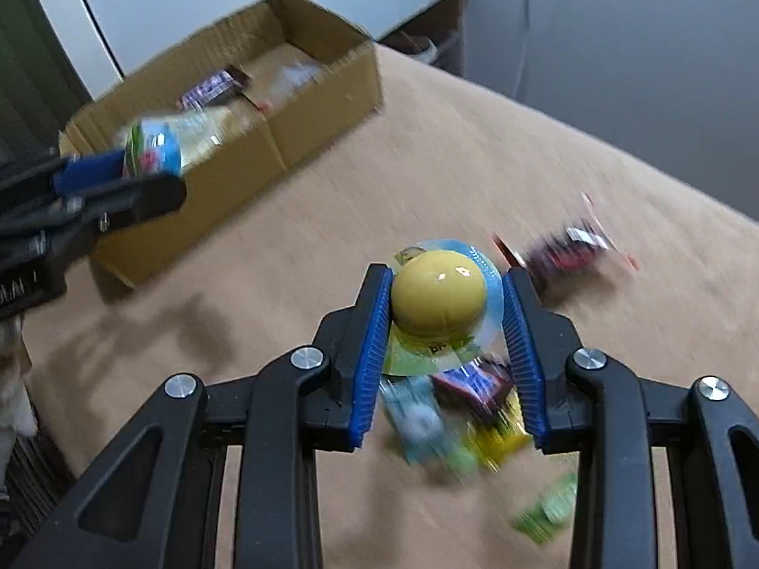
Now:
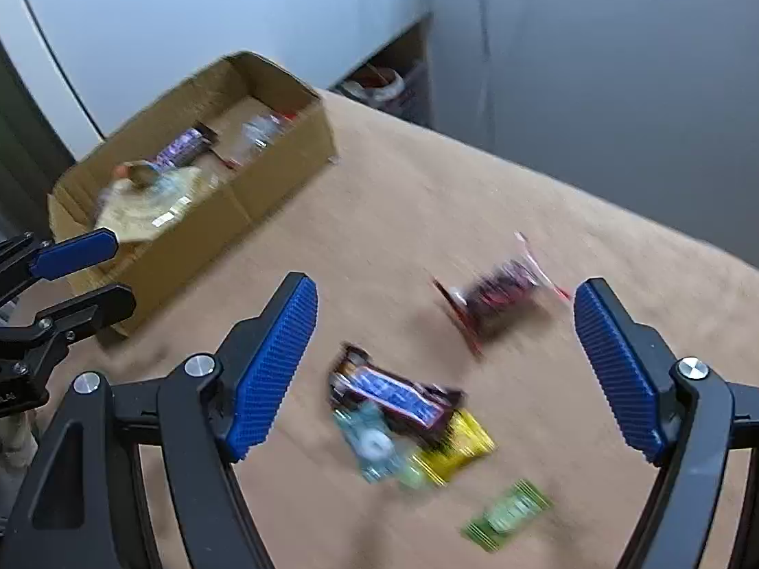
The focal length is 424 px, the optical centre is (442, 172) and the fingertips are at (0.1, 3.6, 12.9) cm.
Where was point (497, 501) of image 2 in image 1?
[554, 488]
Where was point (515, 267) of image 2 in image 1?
[585, 228]
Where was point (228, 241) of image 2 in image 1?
[258, 189]
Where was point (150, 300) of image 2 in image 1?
[164, 251]
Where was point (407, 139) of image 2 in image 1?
[459, 93]
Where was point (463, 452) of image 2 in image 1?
[521, 432]
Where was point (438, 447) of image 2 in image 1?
[494, 425]
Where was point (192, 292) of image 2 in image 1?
[213, 244]
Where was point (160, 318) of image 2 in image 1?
[175, 271]
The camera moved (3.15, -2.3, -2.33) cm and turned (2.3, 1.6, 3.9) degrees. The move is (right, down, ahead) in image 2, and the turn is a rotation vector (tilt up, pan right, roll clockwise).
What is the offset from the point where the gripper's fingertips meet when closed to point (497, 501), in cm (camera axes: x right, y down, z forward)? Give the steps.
In image 1: (554, 488)
Lens distortion: too large to triangulate
Estimated depth ≈ 18.3 cm
Right of the camera ≈ 3.1 cm
Down from the camera ≈ 18.5 cm
Offset = (right, down, depth) - fingertips = (3.1, 18.5, 18.3) - (0.1, 3.6, 12.9) = (3.0, 14.9, 5.4) cm
Would closing now pinch that exact spot? no
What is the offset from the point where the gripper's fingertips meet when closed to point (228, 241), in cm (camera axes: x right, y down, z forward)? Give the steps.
In image 1: (258, 189)
Lens distortion: too large to triangulate
Estimated depth ≈ 30.1 cm
Right of the camera ≈ -16.9 cm
Down from the camera ≈ 5.5 cm
Offset = (right, down, depth) - fingertips = (-16.9, 5.5, 30.1) - (0.1, 3.6, 12.9) = (-17.0, 1.9, 17.2) cm
Would closing now pinch that exact spot? no
